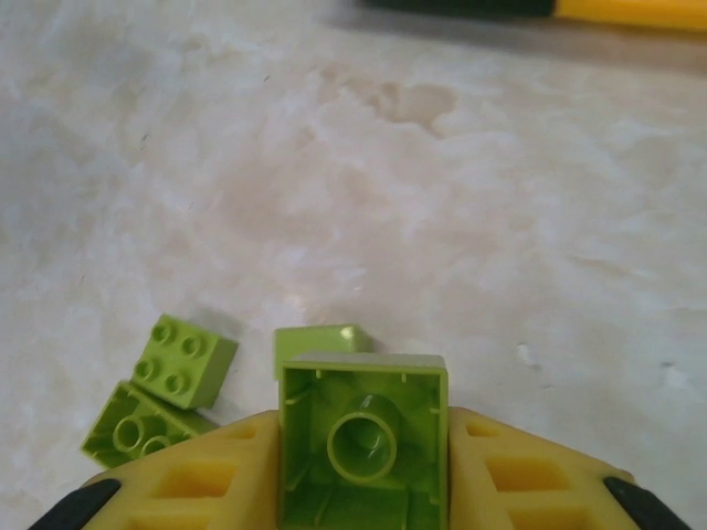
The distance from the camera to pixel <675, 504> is 14.5 cm.
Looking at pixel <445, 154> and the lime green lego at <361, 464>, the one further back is pixel <445, 154>.
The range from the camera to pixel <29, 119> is 28.0 cm.
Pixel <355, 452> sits 8.8 cm from the camera.
